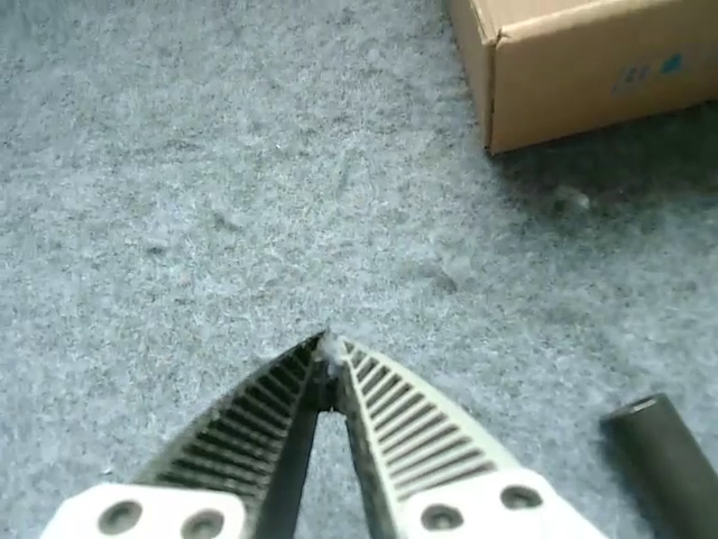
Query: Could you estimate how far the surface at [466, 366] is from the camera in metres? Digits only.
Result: 0.15
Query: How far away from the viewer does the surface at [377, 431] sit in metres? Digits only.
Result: 0.10
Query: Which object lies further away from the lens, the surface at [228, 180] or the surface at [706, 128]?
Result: surface at [228, 180]
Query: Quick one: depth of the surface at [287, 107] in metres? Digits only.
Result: 0.19
